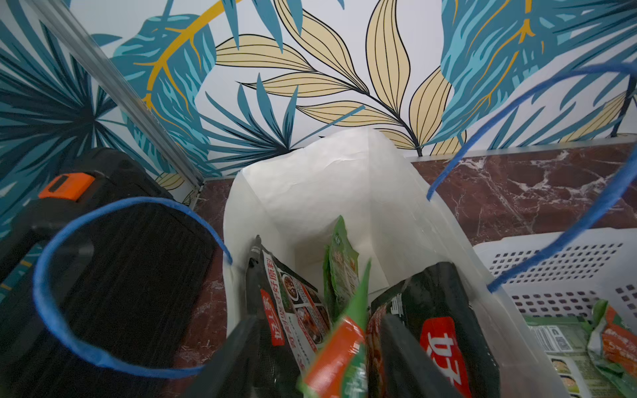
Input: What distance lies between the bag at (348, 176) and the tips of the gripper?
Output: 22.6 cm
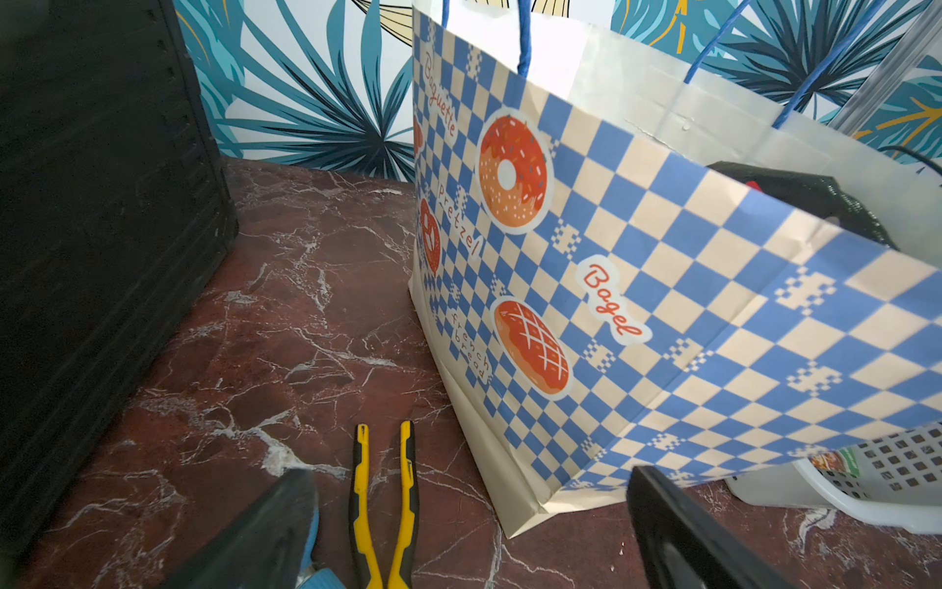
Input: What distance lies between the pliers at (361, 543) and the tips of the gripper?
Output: 19.4 cm
